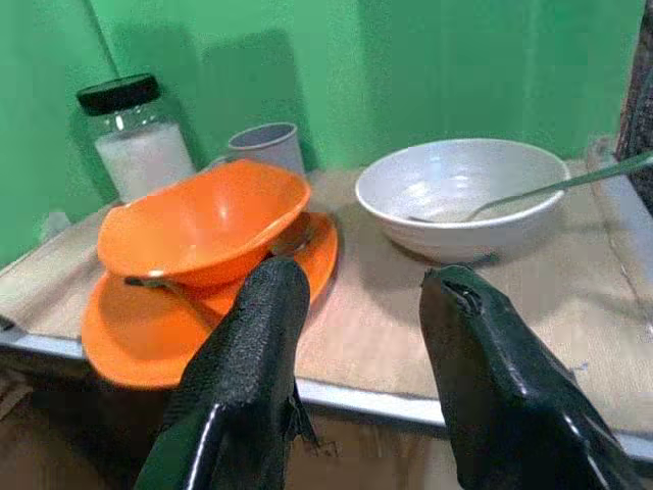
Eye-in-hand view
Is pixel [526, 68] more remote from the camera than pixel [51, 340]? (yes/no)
Yes.
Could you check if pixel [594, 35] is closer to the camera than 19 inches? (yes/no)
Yes.
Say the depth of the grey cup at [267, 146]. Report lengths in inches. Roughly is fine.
About 17 inches.
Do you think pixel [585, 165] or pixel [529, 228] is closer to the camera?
It's pixel [529, 228].
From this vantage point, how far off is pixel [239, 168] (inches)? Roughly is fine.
Its depth is about 17 inches.
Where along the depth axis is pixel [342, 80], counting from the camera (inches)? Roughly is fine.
It's roughly 18 inches from the lens.
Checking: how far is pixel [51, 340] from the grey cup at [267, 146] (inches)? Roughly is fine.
Looks like 10 inches.
